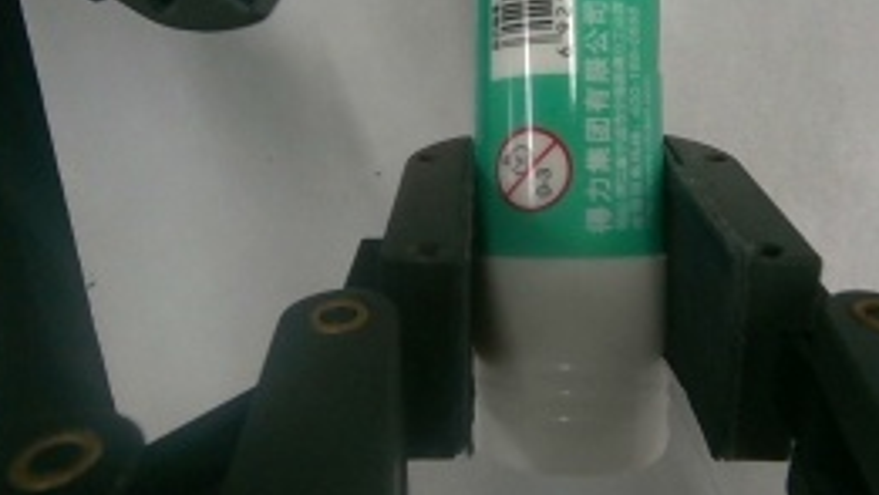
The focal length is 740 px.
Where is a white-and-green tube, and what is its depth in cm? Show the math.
Location: (574, 402)
Opposite edges: (479, 114), (658, 114)
Apparent size = 658 - 479 = 179 px
Physical size ≈ 1.9 cm
Depth = focal length × physical size / apparent size = 740 × 1.9 / 179 = 7.9 cm
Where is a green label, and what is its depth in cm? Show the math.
Location: (567, 1)
Opposite edges: (483, 25), (655, 25)
Apparent size = 655 - 483 = 172 px
Physical size ≈ 1.9 cm
Depth = focal length × physical size / apparent size = 740 × 1.9 / 172 = 8.2 cm
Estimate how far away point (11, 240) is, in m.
0.26
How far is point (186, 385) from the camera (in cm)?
15.1
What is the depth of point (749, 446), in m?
0.07
